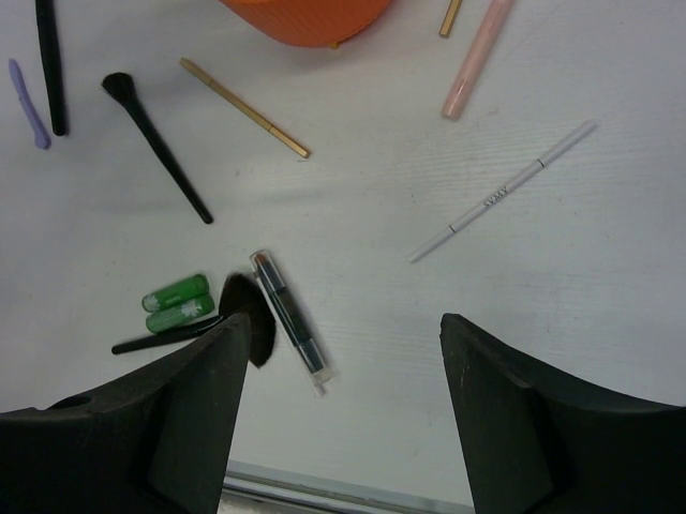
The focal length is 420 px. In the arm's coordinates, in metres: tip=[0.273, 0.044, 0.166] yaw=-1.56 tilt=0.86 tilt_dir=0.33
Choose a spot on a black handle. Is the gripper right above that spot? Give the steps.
Black handle: pixel (134, 109)
Spot straight below the gripper: (427, 280)
Gap right in the image ≈ -0.266 m
Gap up in the image ≈ 0.154 m
Image right, in the arm's axes = (cos(yaw), sin(yaw)) = (cos(-1.56), sin(-1.56)) = (0.011, -1.000)
Image up, in the arm's axes = (-sin(yaw), cos(yaw)) = (1.000, 0.011)
Move = gap right · image right + gap up · image up = -0.266 · (0.011, -1.000) + 0.154 · (1.000, 0.011) = (0.151, 0.268) m
Goal = tip + move = (0.273, 0.044) + (0.151, 0.268) = (0.424, 0.312) m
Distance to move = √(0.151² + 0.268²) = 0.308 m
Lined up (within 0.02 m)? 0.308 ≥ 0.02, so no
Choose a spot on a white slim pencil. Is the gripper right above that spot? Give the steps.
White slim pencil: pixel (547, 160)
Spot straight below the gripper: (427, 280)
Gap right in the image ≈ 0.082 m
Gap up in the image ≈ 0.083 m
Image right, in the arm's axes = (cos(yaw), sin(yaw)) = (cos(-1.56), sin(-1.56)) = (0.011, -1.000)
Image up, in the arm's axes = (-sin(yaw), cos(yaw)) = (1.000, 0.011)
Move = gap right · image right + gap up · image up = 0.082 · (0.011, -1.000) + 0.083 · (1.000, 0.011) = (0.084, -0.081) m
Goal = tip + move = (0.273, 0.044) + (0.084, -0.081) = (0.357, -0.037) m
Distance to move = √(0.084² + (-0.081)²) = 0.117 m
Lined up (within 0.02 m)? 0.117 ≥ 0.02, so no
